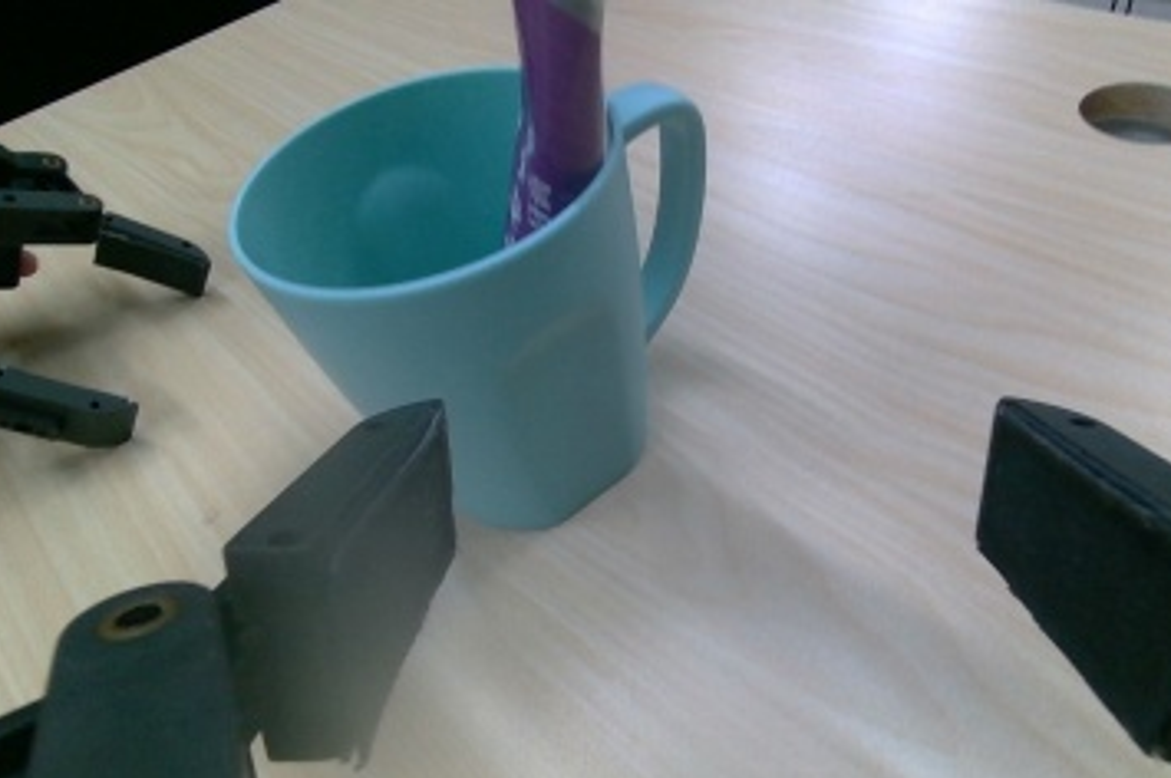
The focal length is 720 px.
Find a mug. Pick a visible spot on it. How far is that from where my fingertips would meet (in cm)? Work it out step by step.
Where the fingertips would meet: at (708, 450), depth ≈ 11.2 cm
Mug: at (463, 331), depth ≈ 13.7 cm
Ahead = object depth − fingertip depth = 13.7 − 11.2 = 2.5 cm
Right of the fingertips ≈ -4.5 cm
Down from the fingertips ≈ -2.1 cm
Total distance = √(ahead² + right² + down²) = √(2.5² + (-4.5)² + (-2.1)²) = 5.6 cm
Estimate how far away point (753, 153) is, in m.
0.32
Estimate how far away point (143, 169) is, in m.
0.39
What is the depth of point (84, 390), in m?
0.24
